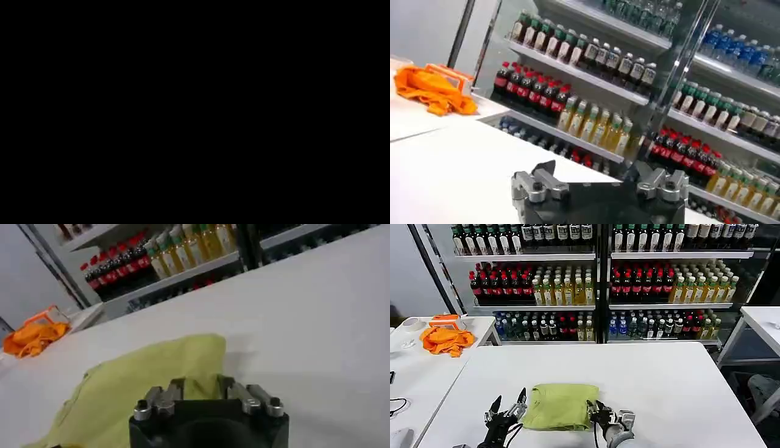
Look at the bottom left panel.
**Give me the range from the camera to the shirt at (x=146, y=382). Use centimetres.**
26.1 cm.

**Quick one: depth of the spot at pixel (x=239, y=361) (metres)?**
0.264 m.

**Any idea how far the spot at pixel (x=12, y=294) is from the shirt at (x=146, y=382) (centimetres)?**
262.0 cm.

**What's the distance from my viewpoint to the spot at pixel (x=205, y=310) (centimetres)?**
42.3 cm.

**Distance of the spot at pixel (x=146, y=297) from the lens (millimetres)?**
1361 mm.

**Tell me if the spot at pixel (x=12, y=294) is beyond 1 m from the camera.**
Yes.

